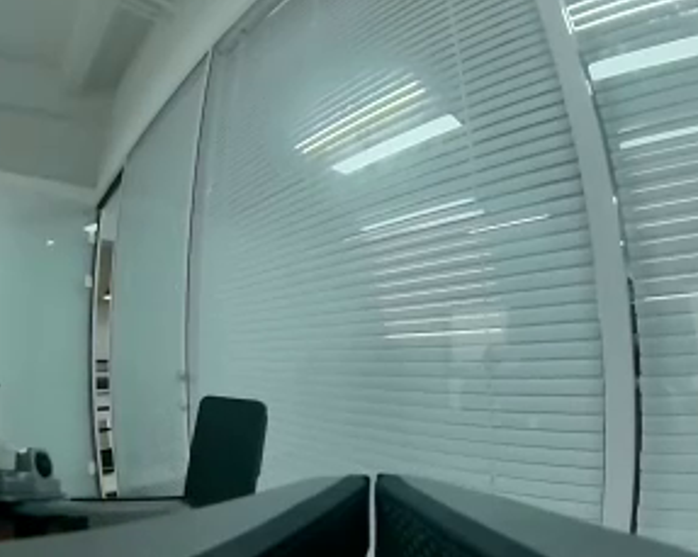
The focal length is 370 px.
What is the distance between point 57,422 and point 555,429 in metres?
3.29

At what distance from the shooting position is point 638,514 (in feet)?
0.99

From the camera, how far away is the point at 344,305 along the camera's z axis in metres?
0.68

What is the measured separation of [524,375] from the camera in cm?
43.5

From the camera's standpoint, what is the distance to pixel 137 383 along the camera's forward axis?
57.55 inches

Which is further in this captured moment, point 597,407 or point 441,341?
point 441,341

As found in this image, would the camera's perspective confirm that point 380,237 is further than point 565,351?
Yes

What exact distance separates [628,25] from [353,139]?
505mm

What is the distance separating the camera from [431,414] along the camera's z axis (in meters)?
0.53

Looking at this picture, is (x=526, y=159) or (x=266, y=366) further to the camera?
(x=266, y=366)

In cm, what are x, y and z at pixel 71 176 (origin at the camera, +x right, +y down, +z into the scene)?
(-230.6, -86.6, 267.8)

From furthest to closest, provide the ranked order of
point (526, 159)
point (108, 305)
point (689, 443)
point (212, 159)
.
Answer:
point (108, 305) > point (212, 159) > point (526, 159) > point (689, 443)

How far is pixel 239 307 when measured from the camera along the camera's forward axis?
91.9 centimetres

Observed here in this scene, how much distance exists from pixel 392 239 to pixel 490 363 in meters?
0.26

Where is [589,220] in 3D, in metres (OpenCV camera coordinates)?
(0.267, -0.069, 0.360)

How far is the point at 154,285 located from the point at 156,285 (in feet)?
0.10

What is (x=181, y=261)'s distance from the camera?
1.19 m

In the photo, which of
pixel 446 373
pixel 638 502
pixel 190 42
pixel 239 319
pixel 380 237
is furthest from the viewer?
pixel 190 42

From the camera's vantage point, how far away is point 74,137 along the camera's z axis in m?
2.71

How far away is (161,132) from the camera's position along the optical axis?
159.0 centimetres

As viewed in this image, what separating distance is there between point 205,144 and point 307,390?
0.93 m

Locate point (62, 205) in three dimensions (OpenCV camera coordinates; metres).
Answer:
(-2.322, -0.611, 2.601)

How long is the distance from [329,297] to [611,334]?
0.49m
